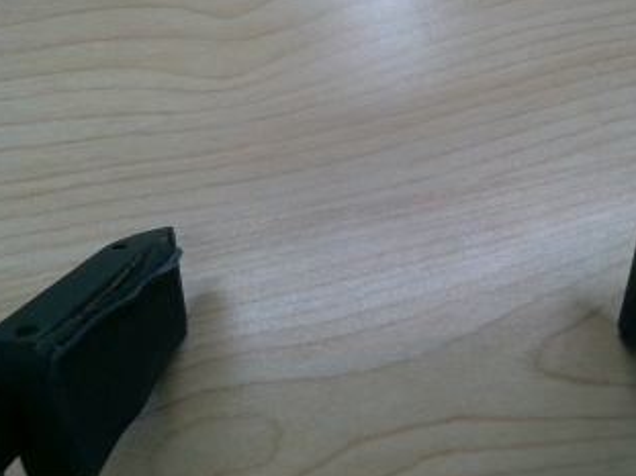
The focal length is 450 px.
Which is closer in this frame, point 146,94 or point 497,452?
point 497,452

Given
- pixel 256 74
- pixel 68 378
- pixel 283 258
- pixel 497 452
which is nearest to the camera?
pixel 68 378

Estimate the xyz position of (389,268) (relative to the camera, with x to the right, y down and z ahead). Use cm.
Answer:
(1.7, 0.7, 10.5)

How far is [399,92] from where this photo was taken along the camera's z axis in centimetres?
12.5

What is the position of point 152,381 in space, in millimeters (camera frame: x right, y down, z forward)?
(-28, 25, 79)

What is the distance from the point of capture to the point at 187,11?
14.4 centimetres

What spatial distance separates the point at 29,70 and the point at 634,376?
182 millimetres

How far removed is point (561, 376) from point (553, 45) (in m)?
0.097

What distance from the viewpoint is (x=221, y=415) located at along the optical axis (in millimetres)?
96

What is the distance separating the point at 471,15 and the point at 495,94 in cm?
3.2

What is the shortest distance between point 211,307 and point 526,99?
10.2 cm

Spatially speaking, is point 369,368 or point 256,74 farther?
point 256,74

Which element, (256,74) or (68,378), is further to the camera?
(256,74)

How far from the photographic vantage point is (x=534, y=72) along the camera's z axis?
12.4 cm

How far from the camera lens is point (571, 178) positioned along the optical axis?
110mm

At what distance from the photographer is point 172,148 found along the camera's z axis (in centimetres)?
12.4

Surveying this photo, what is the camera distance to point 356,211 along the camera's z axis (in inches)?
4.40

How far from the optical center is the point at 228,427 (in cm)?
9.5

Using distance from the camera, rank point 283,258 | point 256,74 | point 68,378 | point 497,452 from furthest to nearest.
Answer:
point 256,74, point 283,258, point 497,452, point 68,378

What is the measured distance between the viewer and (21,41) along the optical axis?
146 millimetres

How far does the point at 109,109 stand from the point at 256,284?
0.070m

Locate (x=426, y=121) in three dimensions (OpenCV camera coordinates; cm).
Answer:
(3.0, -3.2, 12.1)

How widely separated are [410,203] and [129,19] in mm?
108
